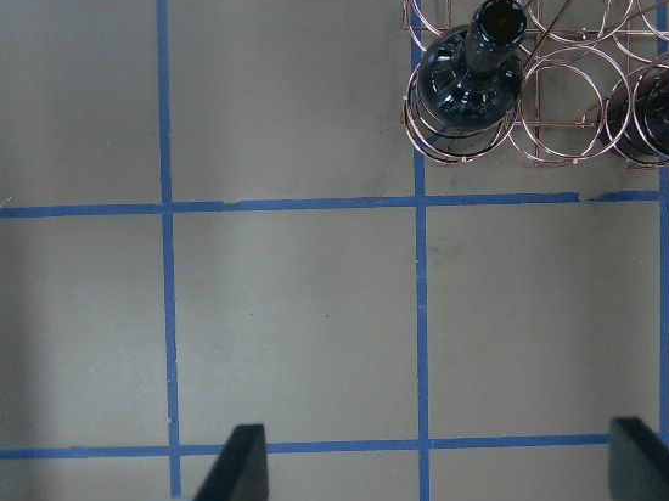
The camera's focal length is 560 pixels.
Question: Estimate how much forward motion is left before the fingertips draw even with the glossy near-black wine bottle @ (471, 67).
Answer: Around 0.192 metres

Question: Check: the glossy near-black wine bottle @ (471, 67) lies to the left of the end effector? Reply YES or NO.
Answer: NO

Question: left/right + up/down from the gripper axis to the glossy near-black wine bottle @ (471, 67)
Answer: Right by 0.035 metres, up by 0.137 metres

